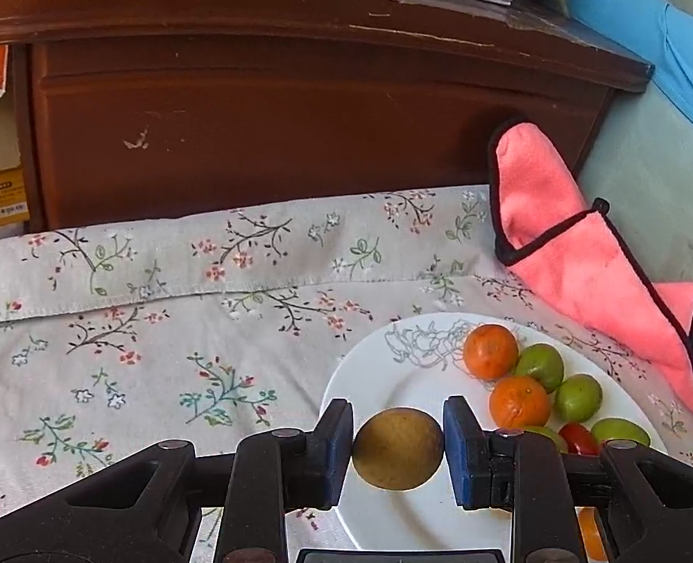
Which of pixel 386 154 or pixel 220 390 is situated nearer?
pixel 220 390

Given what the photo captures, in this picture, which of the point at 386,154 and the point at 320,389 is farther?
the point at 386,154

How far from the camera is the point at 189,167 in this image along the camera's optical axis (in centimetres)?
30.2

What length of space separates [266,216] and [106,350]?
12.4 centimetres

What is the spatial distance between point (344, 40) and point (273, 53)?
1.59 inches

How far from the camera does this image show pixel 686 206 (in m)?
0.358

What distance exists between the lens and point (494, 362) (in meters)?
0.276

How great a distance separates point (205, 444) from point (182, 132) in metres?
0.175

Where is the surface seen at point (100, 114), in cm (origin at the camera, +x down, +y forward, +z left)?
(-9.3, 25.8, 14.0)

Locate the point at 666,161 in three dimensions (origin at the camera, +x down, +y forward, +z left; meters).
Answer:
(-0.104, 0.371, -0.269)

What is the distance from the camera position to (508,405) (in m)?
0.251

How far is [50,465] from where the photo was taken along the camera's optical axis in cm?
20.0

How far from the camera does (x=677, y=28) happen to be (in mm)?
340

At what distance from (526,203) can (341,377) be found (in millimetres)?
216

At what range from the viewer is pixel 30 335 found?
0.254m

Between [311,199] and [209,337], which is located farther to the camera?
[311,199]

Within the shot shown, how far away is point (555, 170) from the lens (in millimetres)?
365

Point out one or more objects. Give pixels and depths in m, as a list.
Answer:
- brown fruit (397, 459): 0.132 m
